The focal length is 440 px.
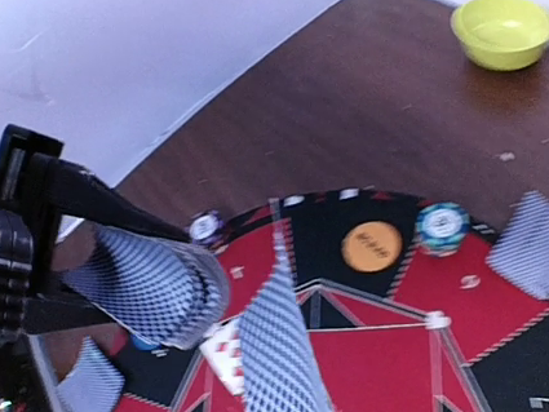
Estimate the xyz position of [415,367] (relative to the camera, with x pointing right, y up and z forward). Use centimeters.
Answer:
(11.0, -12.9, 32.1)

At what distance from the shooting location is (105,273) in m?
0.201

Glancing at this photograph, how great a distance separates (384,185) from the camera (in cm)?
41.9

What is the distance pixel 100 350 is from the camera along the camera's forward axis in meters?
0.446

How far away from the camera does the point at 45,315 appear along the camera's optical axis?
0.183 meters

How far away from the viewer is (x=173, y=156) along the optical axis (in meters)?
0.558

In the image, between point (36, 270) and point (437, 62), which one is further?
point (437, 62)

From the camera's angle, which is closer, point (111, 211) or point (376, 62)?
point (111, 211)

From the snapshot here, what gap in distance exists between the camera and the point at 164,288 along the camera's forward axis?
183mm

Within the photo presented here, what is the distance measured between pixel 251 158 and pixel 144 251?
323 millimetres

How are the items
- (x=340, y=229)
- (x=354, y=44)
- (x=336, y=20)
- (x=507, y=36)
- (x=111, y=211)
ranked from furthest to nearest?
(x=336, y=20) > (x=354, y=44) > (x=507, y=36) > (x=340, y=229) > (x=111, y=211)

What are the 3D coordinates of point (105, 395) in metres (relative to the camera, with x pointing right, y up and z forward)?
(-0.182, -0.197, 0.411)

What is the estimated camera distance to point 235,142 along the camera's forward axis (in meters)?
0.527

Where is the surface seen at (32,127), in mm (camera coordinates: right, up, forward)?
(-330, 105, 531)

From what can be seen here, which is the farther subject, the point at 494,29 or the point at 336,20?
the point at 336,20

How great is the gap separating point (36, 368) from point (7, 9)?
0.430 metres

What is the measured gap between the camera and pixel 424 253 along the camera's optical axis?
0.366 meters

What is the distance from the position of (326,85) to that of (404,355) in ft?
1.091

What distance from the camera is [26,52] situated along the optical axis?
0.473m

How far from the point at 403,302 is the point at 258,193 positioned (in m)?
0.199

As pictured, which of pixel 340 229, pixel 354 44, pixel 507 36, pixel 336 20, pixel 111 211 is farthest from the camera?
pixel 336 20

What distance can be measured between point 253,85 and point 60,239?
1.120 feet

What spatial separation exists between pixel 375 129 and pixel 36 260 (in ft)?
1.190
